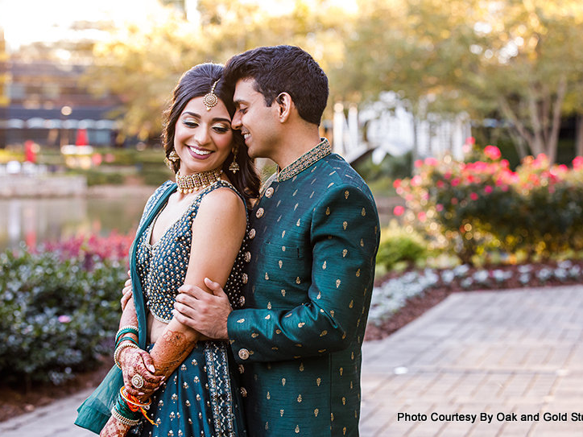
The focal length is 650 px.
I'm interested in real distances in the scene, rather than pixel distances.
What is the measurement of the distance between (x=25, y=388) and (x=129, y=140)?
2071 inches

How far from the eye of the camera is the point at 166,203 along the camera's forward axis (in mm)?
2076

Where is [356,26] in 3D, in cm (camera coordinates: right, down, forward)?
(229, -679, 2298)

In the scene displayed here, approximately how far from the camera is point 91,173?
35.3 m

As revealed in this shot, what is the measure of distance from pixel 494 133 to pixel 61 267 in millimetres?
26500

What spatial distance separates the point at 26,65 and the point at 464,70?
146ft

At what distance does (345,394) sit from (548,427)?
2.54 m

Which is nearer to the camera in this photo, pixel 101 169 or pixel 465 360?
pixel 465 360

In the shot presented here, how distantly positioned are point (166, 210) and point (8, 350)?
308 centimetres

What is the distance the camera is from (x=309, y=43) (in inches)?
1065

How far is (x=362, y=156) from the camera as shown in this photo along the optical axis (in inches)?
1362

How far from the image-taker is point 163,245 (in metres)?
1.89

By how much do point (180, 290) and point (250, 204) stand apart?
0.41m

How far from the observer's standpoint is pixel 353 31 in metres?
23.4

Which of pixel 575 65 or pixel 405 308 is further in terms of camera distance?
pixel 575 65

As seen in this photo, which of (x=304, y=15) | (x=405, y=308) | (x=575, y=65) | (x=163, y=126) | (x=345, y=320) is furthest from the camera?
(x=304, y=15)

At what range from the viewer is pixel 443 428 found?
156 inches

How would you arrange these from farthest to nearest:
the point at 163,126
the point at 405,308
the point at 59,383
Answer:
the point at 405,308
the point at 59,383
the point at 163,126

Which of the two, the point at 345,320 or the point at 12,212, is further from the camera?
the point at 12,212

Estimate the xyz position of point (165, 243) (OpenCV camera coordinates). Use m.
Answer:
(-0.36, 0.07, 1.89)

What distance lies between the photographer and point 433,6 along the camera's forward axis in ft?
68.8

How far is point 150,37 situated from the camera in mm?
29686

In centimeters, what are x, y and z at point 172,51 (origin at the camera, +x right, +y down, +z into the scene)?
(-519, -732, 2853)
